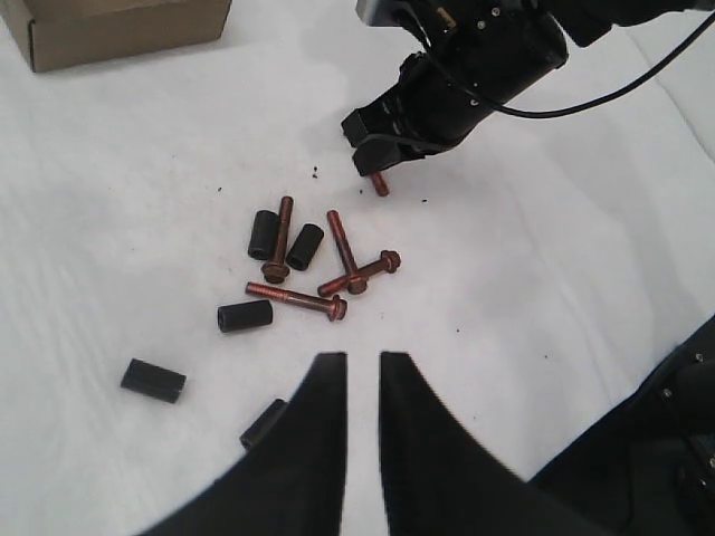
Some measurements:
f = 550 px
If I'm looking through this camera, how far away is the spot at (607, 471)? The range from the camera to the spot at (607, 471) is 45 cm.
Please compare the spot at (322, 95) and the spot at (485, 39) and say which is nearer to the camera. Depth-wise, of the spot at (322, 95) and the spot at (485, 39), the nearer is the spot at (485, 39).
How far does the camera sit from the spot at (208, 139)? The distance from the camera to the spot at (208, 139) is 42 cm.
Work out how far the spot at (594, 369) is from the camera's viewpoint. From the lens, the spot at (594, 369) is about 49 cm away.
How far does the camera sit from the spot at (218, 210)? The spot at (218, 210) sits 40 cm from the camera.
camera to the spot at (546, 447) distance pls In this image, the depth of the spot at (546, 447) is roughly 44 cm.
